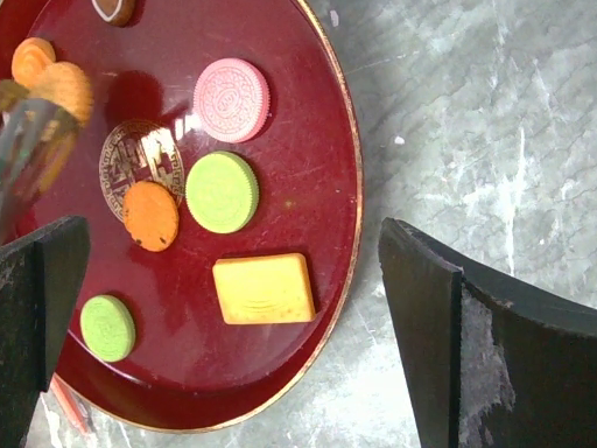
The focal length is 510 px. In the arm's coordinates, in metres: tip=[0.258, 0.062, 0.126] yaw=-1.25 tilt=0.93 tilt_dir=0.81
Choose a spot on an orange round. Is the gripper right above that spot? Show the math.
Orange round: pixel (149, 202)
Spot straight below the gripper: (368, 187)
Offset right in the image ~ -0.132 m
Offset up in the image ~ -0.016 m
Image right, in the arm's axes = (cos(yaw), sin(yaw)) = (cos(-1.25), sin(-1.25)) = (0.315, -0.949)
Image up, in the arm's axes = (-sin(yaw), cos(yaw)) = (0.949, 0.315)
Move = offset right * image right + offset up * image up = -0.132 * (0.315, -0.949) + (-0.016) * (0.949, 0.315) = (-0.057, 0.120) m
New position = tip + move = (0.258, 0.062) + (-0.057, 0.120) = (0.201, 0.182) m
Length of the move = sqrt((-0.057)**2 + 0.120**2) = 0.133 m
Lined up (within 0.02 m)? 0.133 >= 0.02, so no
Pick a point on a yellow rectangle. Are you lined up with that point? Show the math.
Yellow rectangle: pixel (262, 284)
Spot straight below the gripper: (368, 187)
Offset right in the image ~ -0.052 m
Offset up in the image ~ -0.053 m
Image right, in the arm's axes = (cos(yaw), sin(yaw)) = (cos(-1.25), sin(-1.25)) = (0.315, -0.949)
Image up, in the arm's axes = (-sin(yaw), cos(yaw)) = (0.949, 0.315)
Move = offset right * image right + offset up * image up = -0.052 * (0.315, -0.949) + (-0.053) * (0.949, 0.315) = (-0.067, 0.033) m
New position = tip + move = (0.258, 0.062) + (-0.067, 0.033) = (0.191, 0.095) m
Length of the move = sqrt((-0.067)**2 + 0.033**2) = 0.075 m
Lined up (within 0.02 m)? 0.075 >= 0.02, so no
